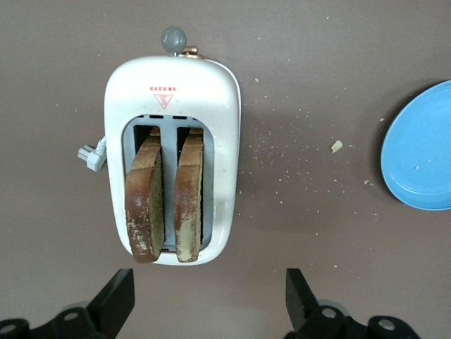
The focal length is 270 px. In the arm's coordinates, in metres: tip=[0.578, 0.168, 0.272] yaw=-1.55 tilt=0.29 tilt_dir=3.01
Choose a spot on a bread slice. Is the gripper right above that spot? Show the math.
Bread slice: at (188, 178)
Spot straight below the gripper: (222, 191)
Error right in the image ≈ -0.023 m
Error up in the image ≈ 0.035 m
Image right, in the arm's axes = (cos(yaw), sin(yaw)) = (cos(-1.55), sin(-1.55)) = (0.021, -1.000)
Image up, in the arm's axes = (-sin(yaw), cos(yaw)) = (1.000, 0.021)
Move = error right × image right + error up × image up = -0.023 × (0.021, -1.000) + 0.035 × (1.000, 0.021) = (0.035, 0.024) m
Goal = tip + move = (0.578, 0.168) + (0.035, 0.024) = (0.613, 0.192) m
Length of the move = √(0.035² + 0.024²) = 0.042 m
Lined up (within 0.02 m)? 0.042 ≥ 0.02, so no
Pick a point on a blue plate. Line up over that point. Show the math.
Blue plate: at (416, 158)
Spot straight below the gripper: (222, 191)
Error right in the image ≈ 0.289 m
Error up in the image ≈ -0.018 m, after correcting for the viewing angle (in raw pixels, the point is above the landing spot)
Image right, in the arm's axes = (cos(yaw), sin(yaw)) = (cos(-1.55), sin(-1.55)) = (0.021, -1.000)
Image up, in the arm's axes = (-sin(yaw), cos(yaw)) = (1.000, 0.021)
Move = error right × image right + error up × image up = 0.289 × (0.021, -1.000) + (-0.018) × (1.000, 0.021) = (-0.012, -0.289) m
Goal = tip + move = (0.578, 0.168) + (-0.012, -0.289) = (0.566, -0.121) m
Length of the move = √((-0.012)² + (-0.289)²) = 0.289 m
Lined up before moving (within 0.02 m)? 0.289 ≥ 0.02, so no
